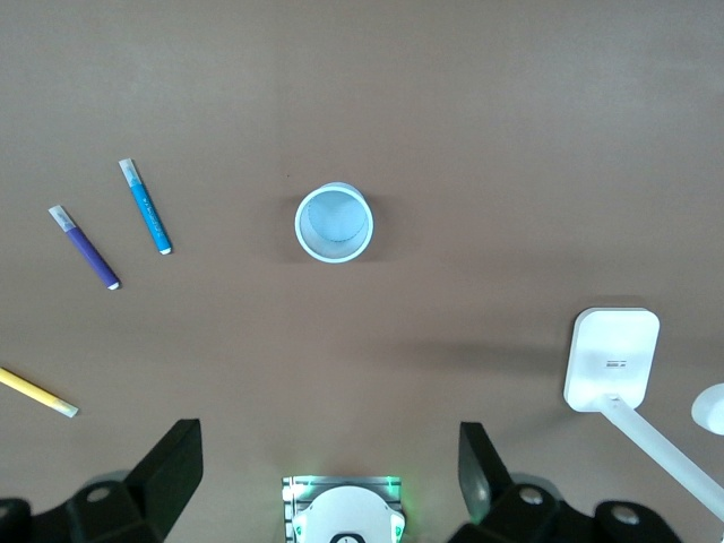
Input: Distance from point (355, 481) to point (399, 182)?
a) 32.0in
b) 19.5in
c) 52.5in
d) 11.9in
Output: b)
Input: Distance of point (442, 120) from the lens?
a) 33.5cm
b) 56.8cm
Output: b)
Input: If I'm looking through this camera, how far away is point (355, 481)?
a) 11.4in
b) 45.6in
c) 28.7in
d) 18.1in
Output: c)
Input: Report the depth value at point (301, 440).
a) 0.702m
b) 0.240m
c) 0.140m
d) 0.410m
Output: a)
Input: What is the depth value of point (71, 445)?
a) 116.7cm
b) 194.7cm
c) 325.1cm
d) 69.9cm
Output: d)
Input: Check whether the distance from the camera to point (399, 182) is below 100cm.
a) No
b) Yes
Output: b)
